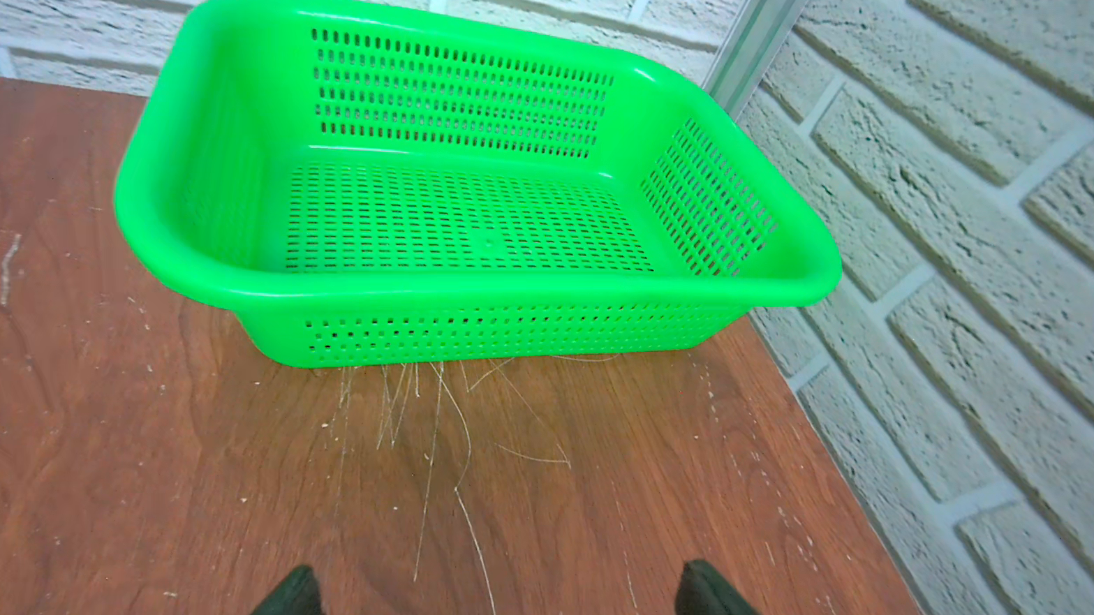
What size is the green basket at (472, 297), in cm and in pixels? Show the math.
Real size ~ 37.0 cm
Opposite edges: (126, 153), (841, 261)
Apparent size = sqrt((841 - 126)**2 + (261 - 153)**2) = 723 px
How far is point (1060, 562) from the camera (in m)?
0.250
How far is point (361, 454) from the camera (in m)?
0.234
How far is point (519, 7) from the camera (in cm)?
39.4
